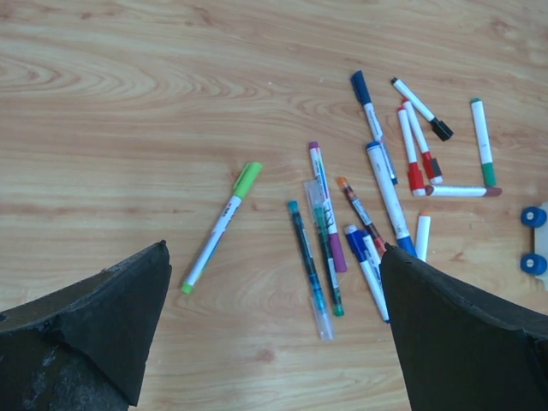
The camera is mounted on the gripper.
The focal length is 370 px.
Is the light green cap @ (252, 169) positioned less than 50 centimetres from the arm's fingertips? Answer yes or no. -> yes
Moving forward 50 centimetres along where it's aimed, does the hand stay short of the blue pen @ (358, 79)? Answer yes or no. -> no
What's the fingertip-to-target distance if the target is the slim teal pen @ (323, 317)? -> Close to 23.7 centimetres.
Which way is the blue pen @ (358, 79) from the gripper, left or right? -> Right, I think.
